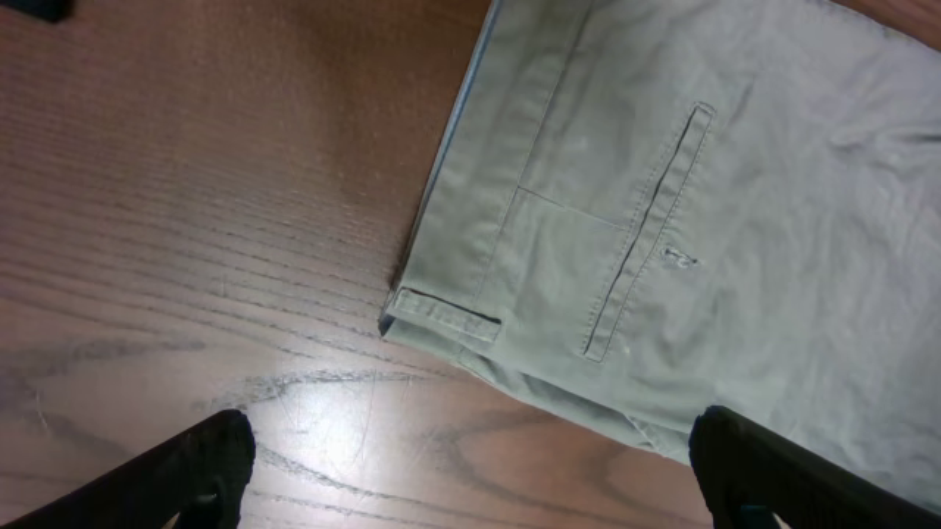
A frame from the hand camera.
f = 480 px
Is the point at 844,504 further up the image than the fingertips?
no

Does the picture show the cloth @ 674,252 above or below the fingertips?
above

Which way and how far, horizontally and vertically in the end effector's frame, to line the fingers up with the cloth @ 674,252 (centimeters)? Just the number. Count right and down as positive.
10.3, 2.9

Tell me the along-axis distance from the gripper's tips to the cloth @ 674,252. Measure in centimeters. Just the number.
15.2

